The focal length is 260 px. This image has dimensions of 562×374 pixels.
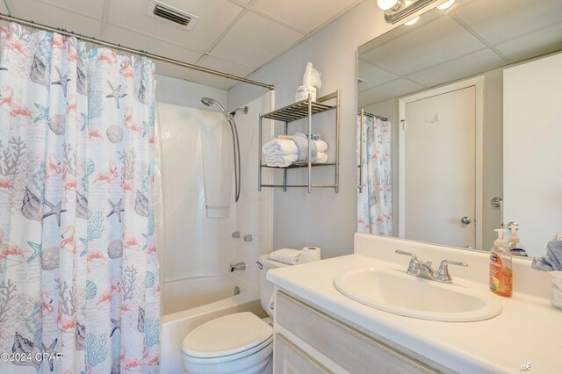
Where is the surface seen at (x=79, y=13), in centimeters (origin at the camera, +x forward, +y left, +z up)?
(142, 110, 94)

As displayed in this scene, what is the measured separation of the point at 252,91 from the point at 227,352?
1834 millimetres

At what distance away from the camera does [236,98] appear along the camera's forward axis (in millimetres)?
2416

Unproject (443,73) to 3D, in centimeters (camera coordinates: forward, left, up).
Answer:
(102, -63, 45)

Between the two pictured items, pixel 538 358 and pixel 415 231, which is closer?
pixel 538 358

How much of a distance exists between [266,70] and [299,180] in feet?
3.04

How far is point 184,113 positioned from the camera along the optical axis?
231 cm

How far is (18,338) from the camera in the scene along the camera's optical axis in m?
1.11

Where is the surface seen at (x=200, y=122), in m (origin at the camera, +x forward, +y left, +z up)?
(2.40, 0.74, 0.60)

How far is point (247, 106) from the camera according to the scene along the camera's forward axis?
2.17m

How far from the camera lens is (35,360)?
112cm

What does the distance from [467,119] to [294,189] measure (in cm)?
101

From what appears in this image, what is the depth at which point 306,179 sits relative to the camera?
1627mm

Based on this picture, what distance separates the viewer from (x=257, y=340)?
1.19 meters

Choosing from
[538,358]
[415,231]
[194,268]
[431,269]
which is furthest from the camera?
[194,268]

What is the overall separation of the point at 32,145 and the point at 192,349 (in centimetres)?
113

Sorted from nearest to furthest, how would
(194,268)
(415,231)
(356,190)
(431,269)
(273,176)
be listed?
(431,269) → (415,231) → (356,190) → (273,176) → (194,268)

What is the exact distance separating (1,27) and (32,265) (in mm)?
1022

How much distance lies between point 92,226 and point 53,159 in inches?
13.4

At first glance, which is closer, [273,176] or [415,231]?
[415,231]

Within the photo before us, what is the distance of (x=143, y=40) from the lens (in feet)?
5.52

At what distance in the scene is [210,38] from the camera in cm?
163

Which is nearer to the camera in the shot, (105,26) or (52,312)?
(52,312)
